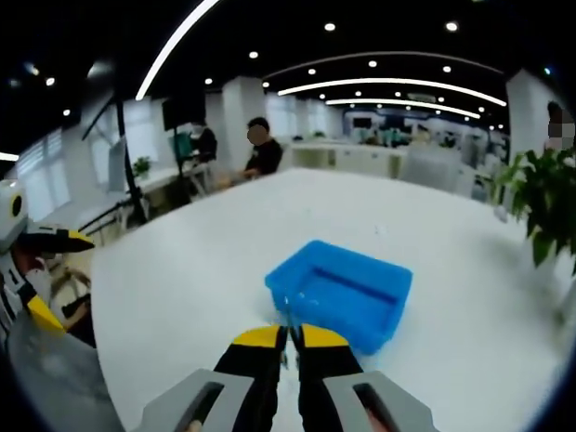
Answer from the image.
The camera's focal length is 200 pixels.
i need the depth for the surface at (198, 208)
Around 27.3 inches.
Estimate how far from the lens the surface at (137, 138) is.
Around 111.5 inches.
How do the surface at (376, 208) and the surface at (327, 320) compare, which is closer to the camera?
The surface at (327, 320).
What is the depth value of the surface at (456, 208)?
Around 20.9 inches.
